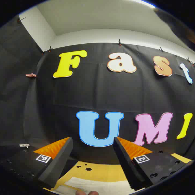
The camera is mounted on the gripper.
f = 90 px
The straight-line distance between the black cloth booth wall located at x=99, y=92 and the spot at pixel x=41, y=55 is 758 mm.
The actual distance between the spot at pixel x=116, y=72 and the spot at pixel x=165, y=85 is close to 435 mm.
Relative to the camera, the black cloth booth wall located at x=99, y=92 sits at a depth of 567 mm.
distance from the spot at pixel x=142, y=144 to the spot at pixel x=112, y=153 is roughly 262 mm
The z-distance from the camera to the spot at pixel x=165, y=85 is 538 mm.
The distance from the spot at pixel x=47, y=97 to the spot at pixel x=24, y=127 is 386 mm.
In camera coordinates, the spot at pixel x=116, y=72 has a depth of 577 mm.
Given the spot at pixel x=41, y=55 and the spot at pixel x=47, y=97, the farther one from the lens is the spot at pixel x=41, y=55.
